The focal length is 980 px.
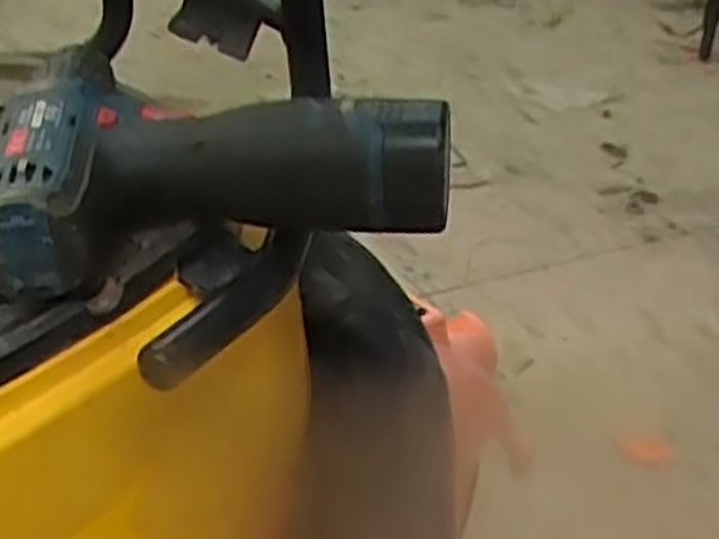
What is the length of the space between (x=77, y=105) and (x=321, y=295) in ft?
0.594

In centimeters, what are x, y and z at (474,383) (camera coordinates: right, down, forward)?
(9.4, 9.4, 80.8)

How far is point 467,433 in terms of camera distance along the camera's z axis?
0.832 m

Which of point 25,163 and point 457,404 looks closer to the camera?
point 25,163

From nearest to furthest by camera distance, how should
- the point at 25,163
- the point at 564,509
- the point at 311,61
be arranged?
the point at 25,163 → the point at 311,61 → the point at 564,509

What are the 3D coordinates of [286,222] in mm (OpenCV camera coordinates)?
(-30, -19, 398)

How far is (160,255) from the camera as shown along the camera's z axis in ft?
1.272

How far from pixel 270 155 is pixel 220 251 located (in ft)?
0.176

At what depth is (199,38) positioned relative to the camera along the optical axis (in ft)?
1.671

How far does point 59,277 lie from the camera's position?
351mm

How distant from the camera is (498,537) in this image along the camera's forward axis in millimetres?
1263

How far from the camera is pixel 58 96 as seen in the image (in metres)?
0.406

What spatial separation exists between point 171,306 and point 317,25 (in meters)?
0.138

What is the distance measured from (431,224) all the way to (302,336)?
121mm

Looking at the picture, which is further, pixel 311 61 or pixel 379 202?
pixel 311 61

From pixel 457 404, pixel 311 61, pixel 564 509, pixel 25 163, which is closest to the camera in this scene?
pixel 25 163

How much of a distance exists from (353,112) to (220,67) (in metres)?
0.161

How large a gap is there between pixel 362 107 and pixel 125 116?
4.26 inches

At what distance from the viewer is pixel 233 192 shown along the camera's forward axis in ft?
1.292

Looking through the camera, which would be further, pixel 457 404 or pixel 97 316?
pixel 457 404

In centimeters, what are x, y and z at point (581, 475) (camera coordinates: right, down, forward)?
(32.0, 29.8, 142.7)

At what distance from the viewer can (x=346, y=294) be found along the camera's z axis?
1.780ft

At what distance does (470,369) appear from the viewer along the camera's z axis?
31.97 inches
